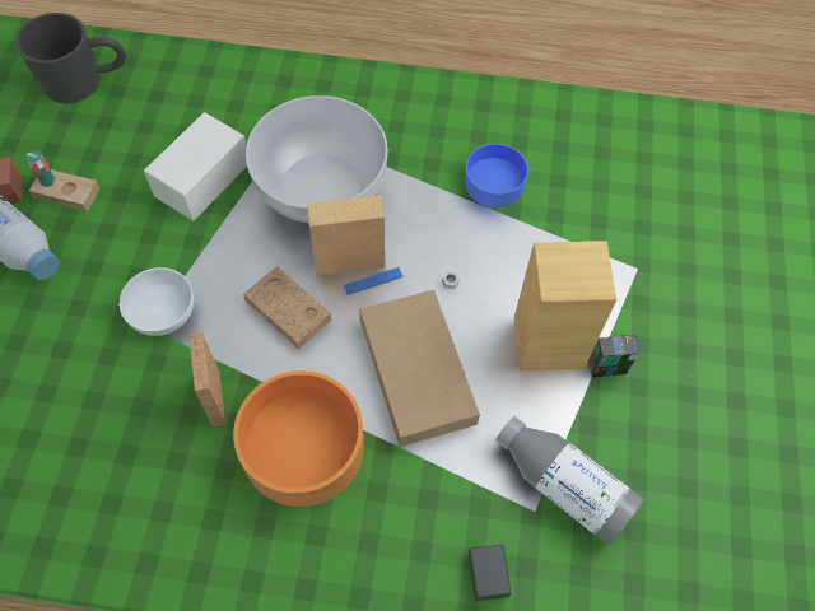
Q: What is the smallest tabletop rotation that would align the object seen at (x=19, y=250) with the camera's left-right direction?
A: Around 40°
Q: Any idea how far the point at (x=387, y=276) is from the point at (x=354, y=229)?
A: Around 0.084 meters
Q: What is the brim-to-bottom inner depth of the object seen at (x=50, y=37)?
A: Around 0.069 meters
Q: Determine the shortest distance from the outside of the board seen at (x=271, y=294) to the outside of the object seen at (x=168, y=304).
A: Around 0.050 meters
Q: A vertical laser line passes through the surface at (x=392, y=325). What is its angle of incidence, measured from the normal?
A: Around 0°
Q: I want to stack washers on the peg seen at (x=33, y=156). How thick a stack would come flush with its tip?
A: Around 0.043 meters
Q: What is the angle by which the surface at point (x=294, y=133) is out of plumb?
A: Around 30°
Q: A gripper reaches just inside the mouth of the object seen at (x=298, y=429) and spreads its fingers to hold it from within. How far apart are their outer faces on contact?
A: Around 0.110 meters
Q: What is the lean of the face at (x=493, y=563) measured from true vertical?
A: Around 90°
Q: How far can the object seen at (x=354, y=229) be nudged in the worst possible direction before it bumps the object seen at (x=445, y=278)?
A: Around 0.063 meters
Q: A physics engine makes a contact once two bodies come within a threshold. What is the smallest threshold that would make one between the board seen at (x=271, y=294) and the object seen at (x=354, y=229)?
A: Around 0.026 meters
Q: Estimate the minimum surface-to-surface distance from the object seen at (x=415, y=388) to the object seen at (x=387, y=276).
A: Around 0.033 meters
